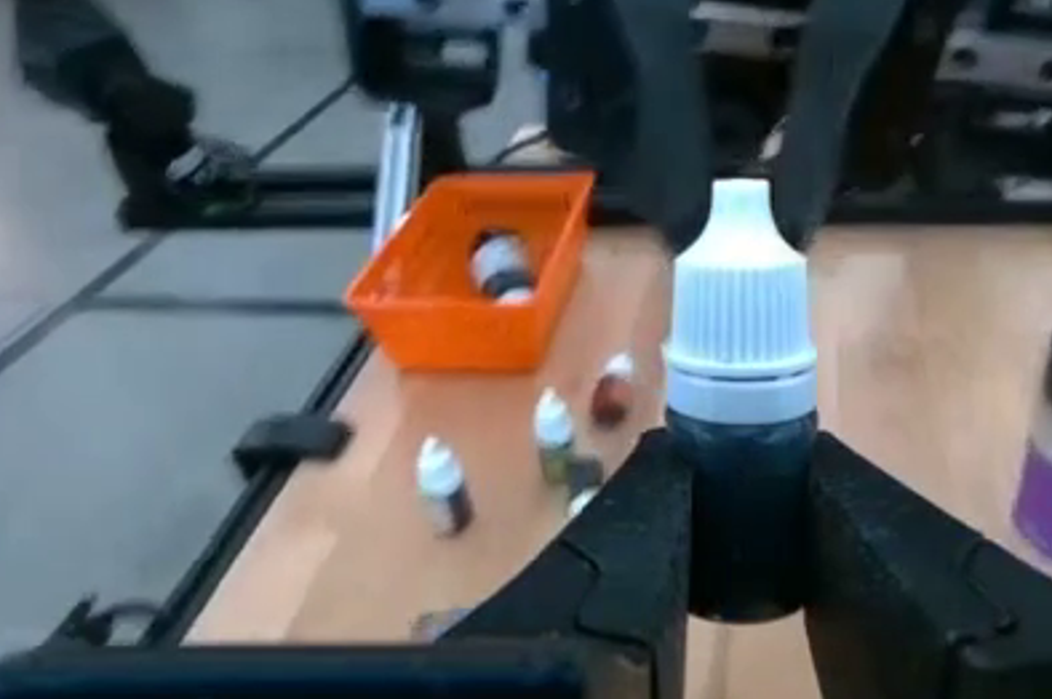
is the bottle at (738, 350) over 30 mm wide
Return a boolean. False
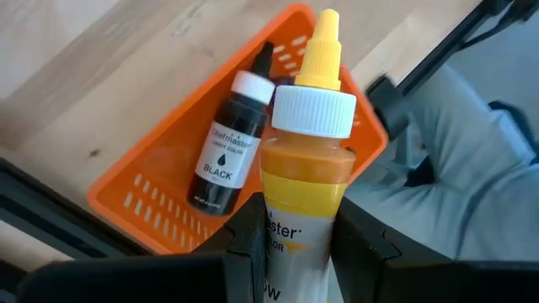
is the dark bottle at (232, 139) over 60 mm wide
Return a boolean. False
